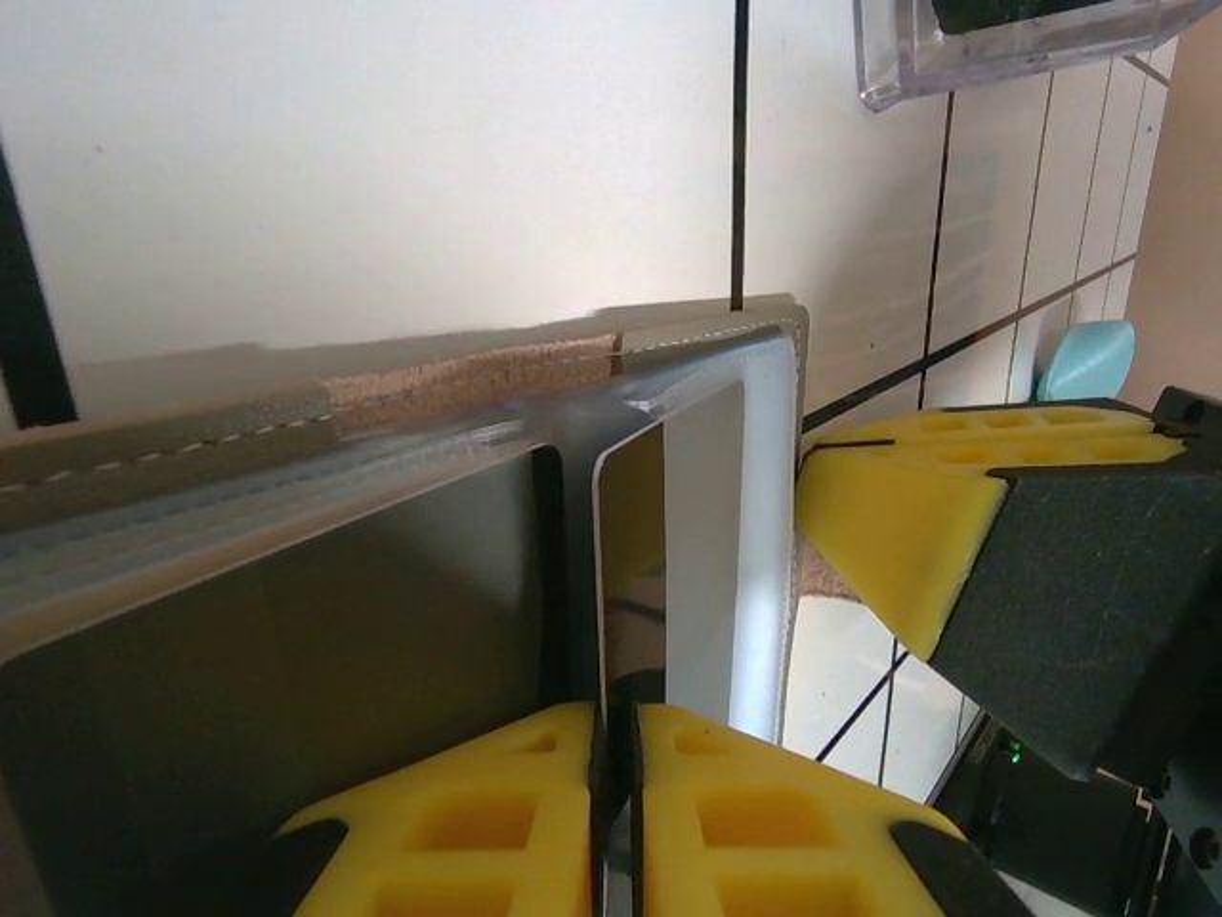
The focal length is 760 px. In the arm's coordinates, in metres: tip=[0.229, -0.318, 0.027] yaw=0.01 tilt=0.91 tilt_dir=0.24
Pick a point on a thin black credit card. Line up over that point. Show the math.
Thin black credit card: pixel (629, 553)
Spot straight below the gripper: (618, 738)
Offset right in the image ≈ 0.008 m
Offset up in the image ≈ 0.021 m
Image right, in the arm's axes = (cos(yaw), sin(yaw)) = (cos(0.01), sin(0.01)) = (1.000, 0.010)
Image up, in the arm's axes = (-sin(yaw), cos(yaw)) = (-0.010, 1.000)
Move = offset right · image right + offset up · image up = 0.008 · (1.000, 0.010) + 0.021 · (-0.010, 1.000) = (0.008, 0.021) m
New position = tip + move = (0.229, -0.318) + (0.008, 0.021) = (0.237, -0.297) m
Length of the move = √(0.008² + 0.021²) = 0.022 m
Lined up already (within 0.02 m)? 0.022 ≥ 0.02, so no
